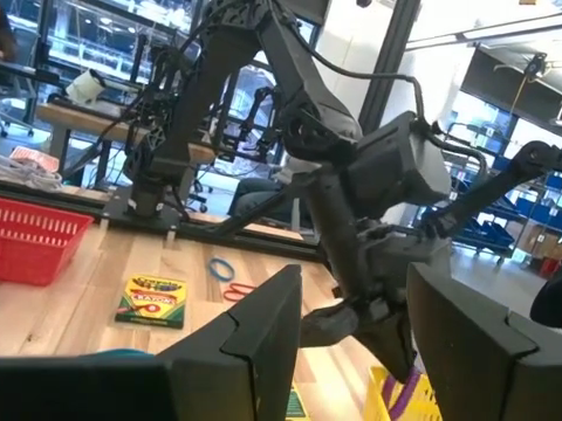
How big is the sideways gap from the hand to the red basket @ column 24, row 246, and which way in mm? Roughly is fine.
Left: 330mm.
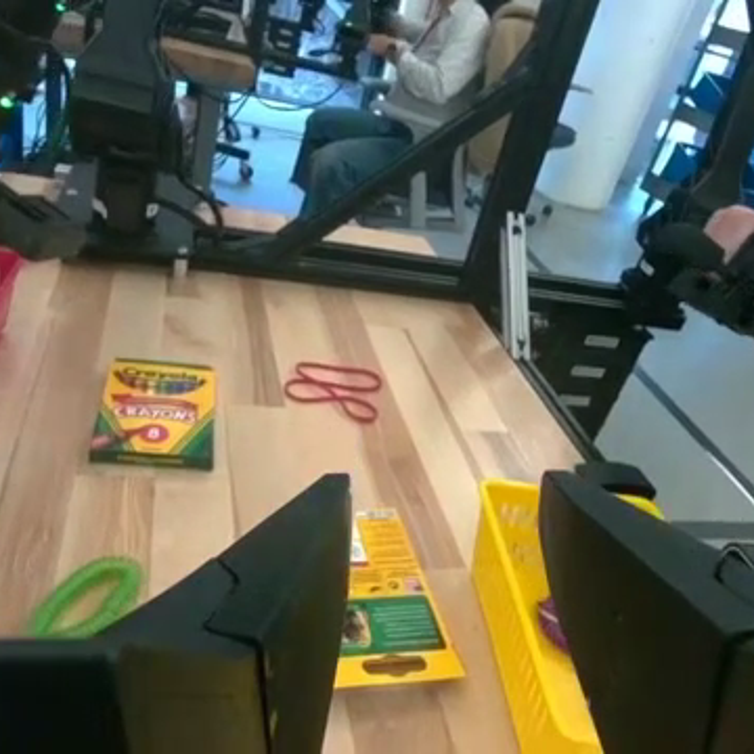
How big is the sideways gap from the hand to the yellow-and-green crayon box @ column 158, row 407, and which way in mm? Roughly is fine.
Left: 162mm.
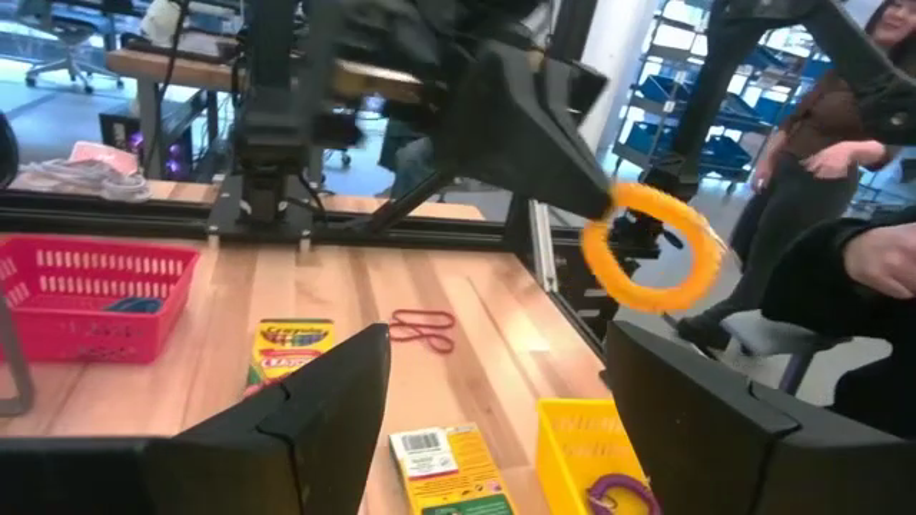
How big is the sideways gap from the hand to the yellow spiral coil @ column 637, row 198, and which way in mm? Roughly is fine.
Right: 60mm.
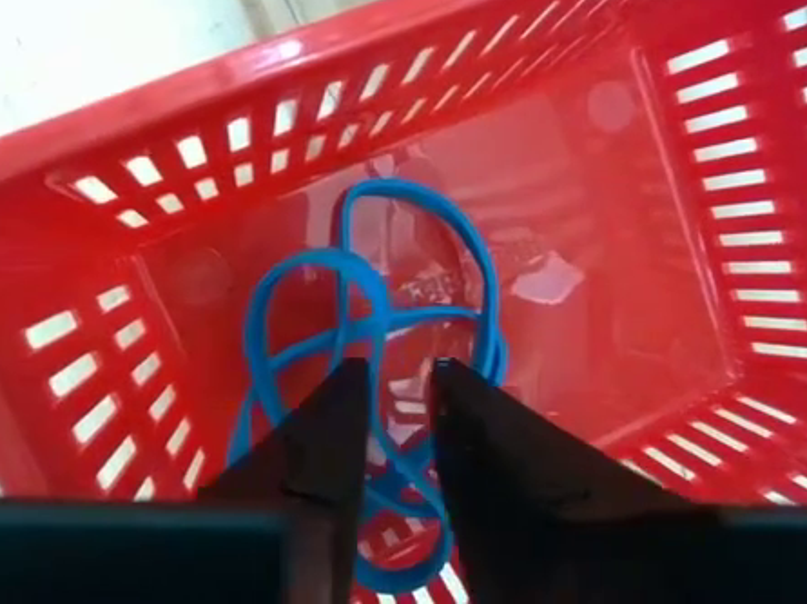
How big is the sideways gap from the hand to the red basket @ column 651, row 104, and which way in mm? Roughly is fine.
Right: 62mm.
